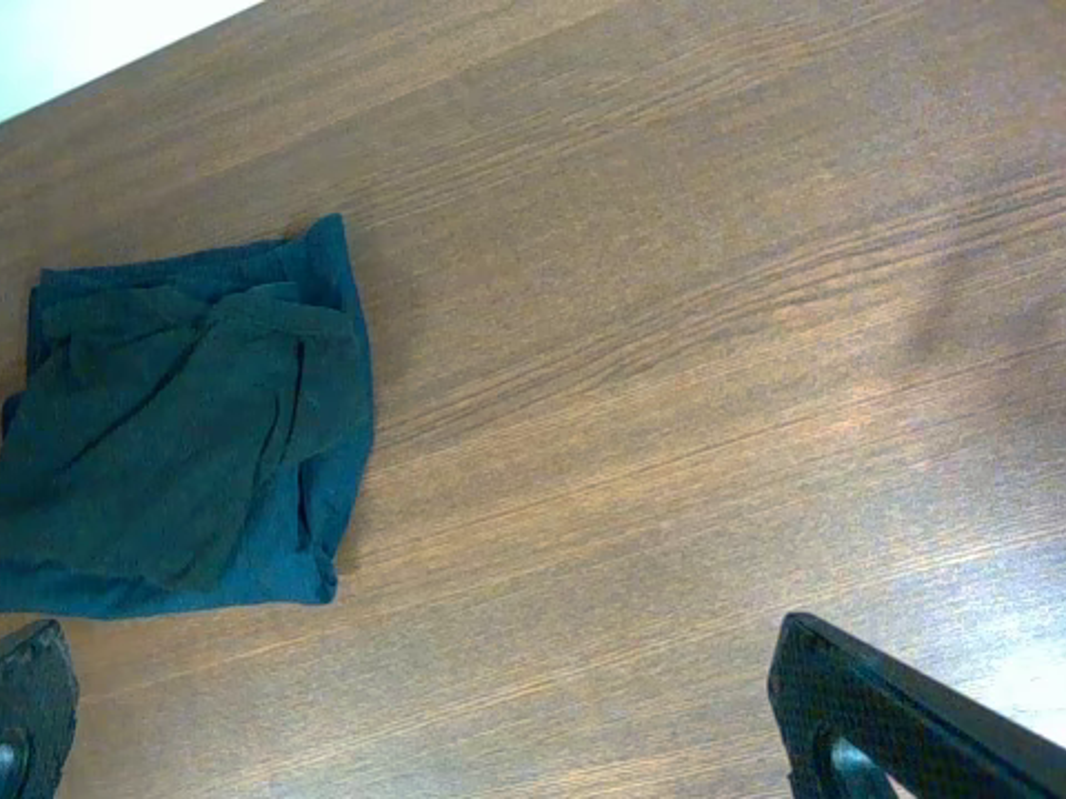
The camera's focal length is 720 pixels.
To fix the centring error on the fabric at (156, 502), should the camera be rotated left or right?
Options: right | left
left
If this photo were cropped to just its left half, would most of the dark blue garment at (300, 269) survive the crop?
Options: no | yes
yes
